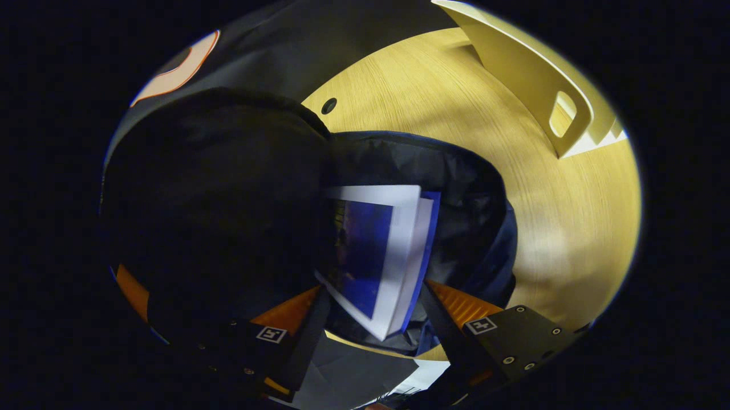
Is the camera more than 3.8 inches away from point x=491, y=241? Answer: Yes
please estimate depth for point x=509, y=130
Report lengths in inches. Leave out the unit. Answer: 6.5
Would point x=433, y=271 be farther from the viewpoint than point x=490, y=192? Answer: Yes
How much distance separates the camera from point x=466, y=231? Report lengths in inches. Leave out the unit. Answer: 7.6
Quick one: depth of point x=369, y=114? Report lengths in inches. Leave out the unit. Answer: 12.2
i need the depth for point x=472, y=298
Report lengths in inches. Leave out the unit. Answer: 3.9
